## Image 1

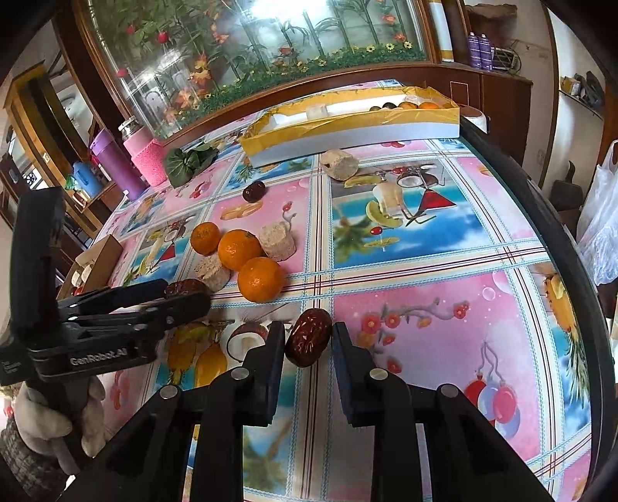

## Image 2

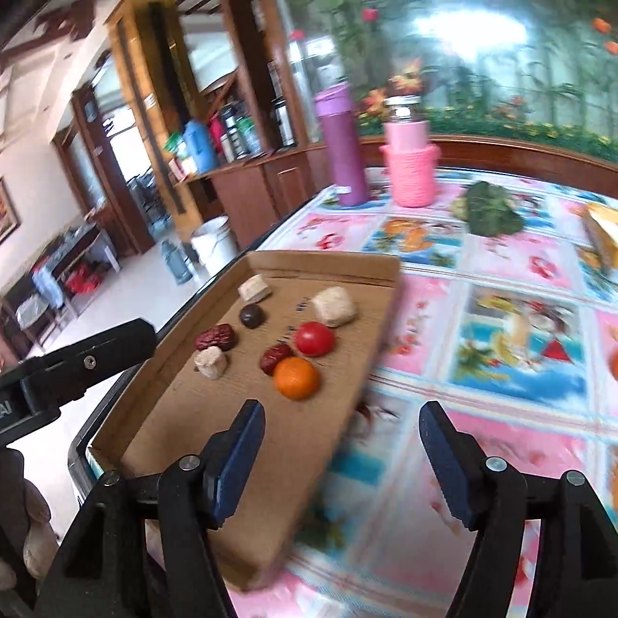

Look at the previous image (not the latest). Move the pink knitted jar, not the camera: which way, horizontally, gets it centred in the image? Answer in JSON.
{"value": "right"}
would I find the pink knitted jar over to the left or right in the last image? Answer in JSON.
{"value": "right"}
